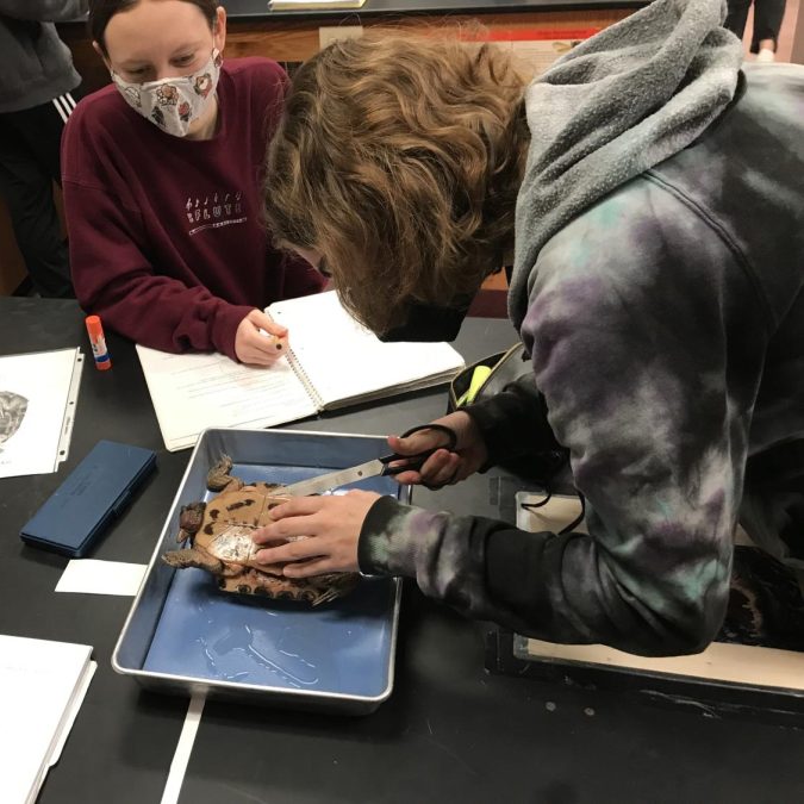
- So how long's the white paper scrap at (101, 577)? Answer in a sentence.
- The actual length of the white paper scrap at (101, 577) is close to 0.10 m.
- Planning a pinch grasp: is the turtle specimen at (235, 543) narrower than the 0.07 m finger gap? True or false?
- false
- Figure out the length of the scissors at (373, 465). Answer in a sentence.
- The estimated length of the scissors at (373, 465) is 0.22 m.
